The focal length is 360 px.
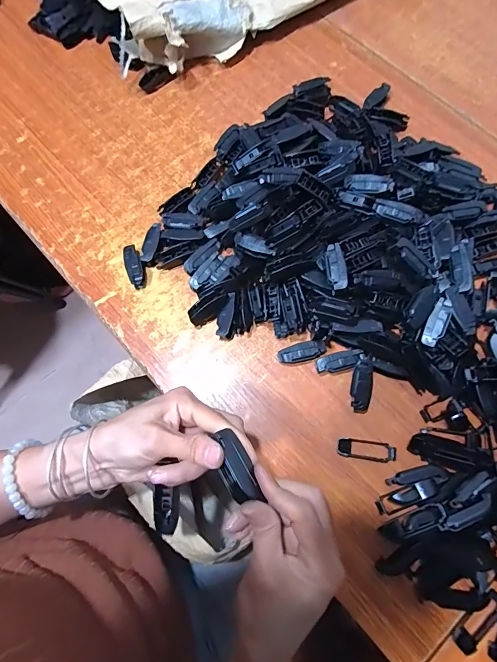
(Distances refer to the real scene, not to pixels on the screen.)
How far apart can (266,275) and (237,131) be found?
192mm

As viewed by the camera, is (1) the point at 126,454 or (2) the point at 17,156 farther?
(2) the point at 17,156

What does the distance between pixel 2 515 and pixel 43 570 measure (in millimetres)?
55

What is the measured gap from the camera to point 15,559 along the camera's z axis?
28.7 cm

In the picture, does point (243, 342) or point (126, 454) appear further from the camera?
point (243, 342)

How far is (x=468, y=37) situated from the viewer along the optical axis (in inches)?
19.49

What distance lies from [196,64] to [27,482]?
53.7cm

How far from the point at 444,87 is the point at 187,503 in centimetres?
61.5

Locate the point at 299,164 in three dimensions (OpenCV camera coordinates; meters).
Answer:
(0.055, -0.181, 0.395)

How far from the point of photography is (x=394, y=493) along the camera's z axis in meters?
0.335

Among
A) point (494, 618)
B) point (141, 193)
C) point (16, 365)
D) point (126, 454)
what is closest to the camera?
point (126, 454)

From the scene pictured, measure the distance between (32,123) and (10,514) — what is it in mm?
468

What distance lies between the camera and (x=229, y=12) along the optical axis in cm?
46.3

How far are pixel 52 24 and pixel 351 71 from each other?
0.415m

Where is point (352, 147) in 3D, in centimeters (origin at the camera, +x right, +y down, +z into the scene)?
(11.1, -19.8, 39.2)

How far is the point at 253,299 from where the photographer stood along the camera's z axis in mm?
387

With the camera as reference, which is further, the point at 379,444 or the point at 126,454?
the point at 379,444

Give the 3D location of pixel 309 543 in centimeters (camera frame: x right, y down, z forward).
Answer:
(3.9, 13.4, 23.0)

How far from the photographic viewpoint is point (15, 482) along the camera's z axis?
0.279m

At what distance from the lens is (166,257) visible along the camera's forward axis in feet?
1.341

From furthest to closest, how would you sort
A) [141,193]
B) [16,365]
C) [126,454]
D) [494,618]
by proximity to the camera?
[16,365] > [141,193] > [494,618] > [126,454]

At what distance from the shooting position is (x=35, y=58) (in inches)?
19.99

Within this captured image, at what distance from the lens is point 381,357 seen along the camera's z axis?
0.364 m
